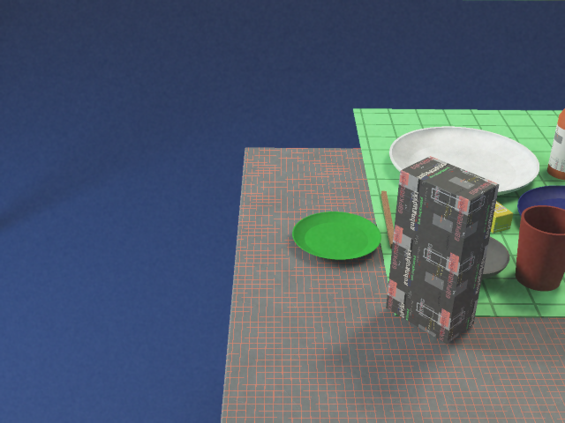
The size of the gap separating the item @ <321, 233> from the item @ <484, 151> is 14 centimetres.
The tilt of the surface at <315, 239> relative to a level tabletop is 0°.
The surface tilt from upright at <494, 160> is 90°.
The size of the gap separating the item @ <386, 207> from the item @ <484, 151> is 5 centimetres.
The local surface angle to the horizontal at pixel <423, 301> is 90°.
